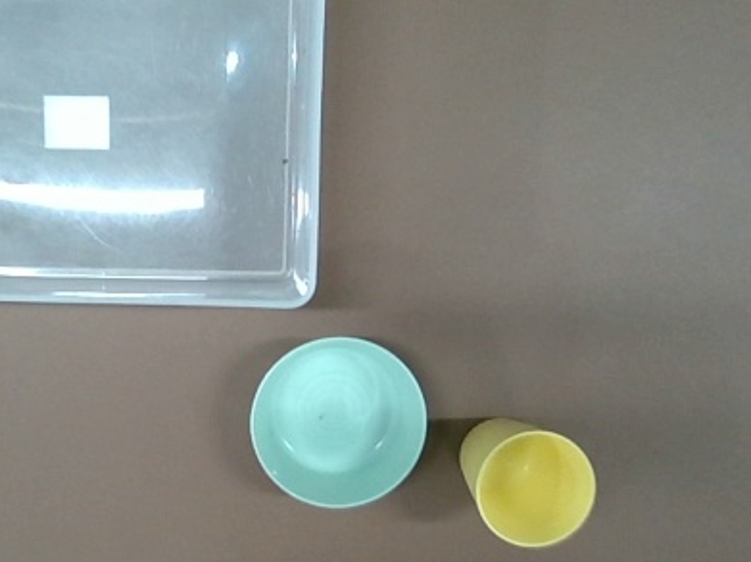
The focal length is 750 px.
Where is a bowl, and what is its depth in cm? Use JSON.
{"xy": [339, 421], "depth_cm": 54.8}
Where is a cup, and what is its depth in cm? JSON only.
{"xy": [529, 486], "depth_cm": 51.9}
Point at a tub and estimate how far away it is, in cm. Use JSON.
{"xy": [37, 106], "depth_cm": 51.3}
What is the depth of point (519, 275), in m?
0.532
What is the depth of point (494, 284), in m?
0.534
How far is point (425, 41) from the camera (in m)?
0.507
